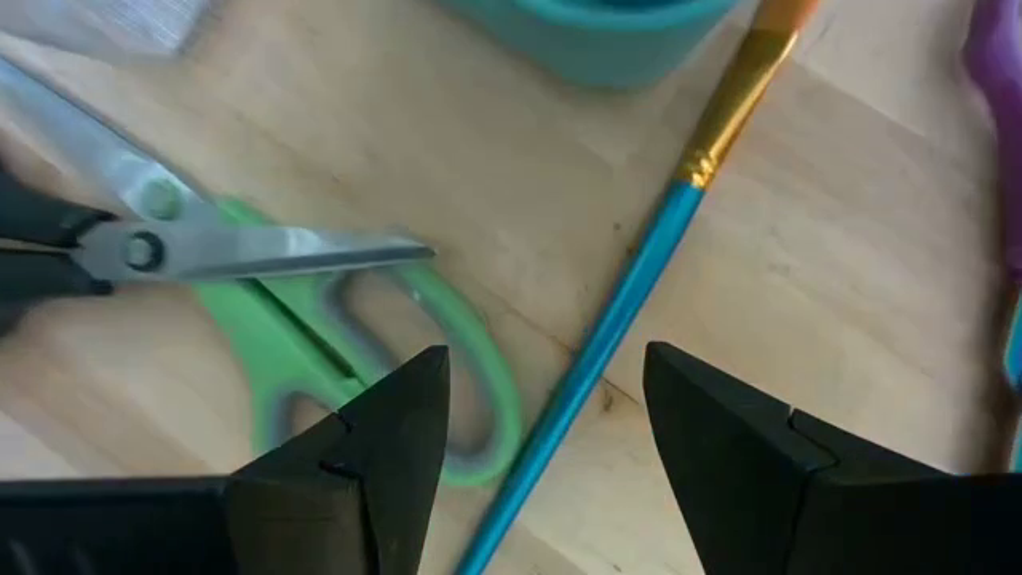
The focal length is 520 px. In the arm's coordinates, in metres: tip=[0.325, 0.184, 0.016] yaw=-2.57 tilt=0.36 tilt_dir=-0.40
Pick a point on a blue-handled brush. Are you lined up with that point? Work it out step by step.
Blue-handled brush: at (641, 288)
Going straight down, the gripper lands at: (569, 350)
Gap right in the picture ≈ 0.017 m
Gap up in the picture ≈ 0.016 m
Picture right, in the arm's axes = (cos(yaw), sin(yaw)) = (cos(-2.57), sin(-2.57)) = (-0.841, -0.541)
Picture up, in the arm's axes = (-sin(yaw), cos(yaw)) = (0.541, -0.841)
Move = gap right × picture right + gap up × picture up = 0.017 × (-0.841, -0.541) + 0.016 × (0.541, -0.841) = (-0.006, -0.023) m
Goal = tip + move = (0.325, 0.184) + (-0.006, -0.023) = (0.319, 0.161) m
Distance to move = √((-0.006)² + (-0.023)²) = 0.024 m
Lined up (within 0.02 m)? 0.024 ≥ 0.02, so no
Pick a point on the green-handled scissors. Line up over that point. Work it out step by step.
Green-handled scissors: at (294, 341)
Going straight down, the gripper lands at: (569, 350)
Gap right in the picture ≈ -0.070 m
Gap up in the picture ≈ 0.001 m
Picture right, in the arm's axes = (cos(yaw), sin(yaw)) = (cos(-2.57), sin(-2.57)) = (-0.841, -0.541)
Picture up, in the arm's axes = (-sin(yaw), cos(yaw)) = (0.541, -0.841)
Move = gap right × picture right + gap up × picture up = -0.070 × (-0.841, -0.541) + 0.001 × (0.541, -0.841) = (0.059, 0.037) m
Goal = tip + move = (0.325, 0.184) + (0.059, 0.037) = (0.384, 0.221) m
Distance to move = √(0.059² + 0.037²) = 0.070 m
Lined up before moving (within 0.02 m)? 0.070 ≥ 0.02, so no
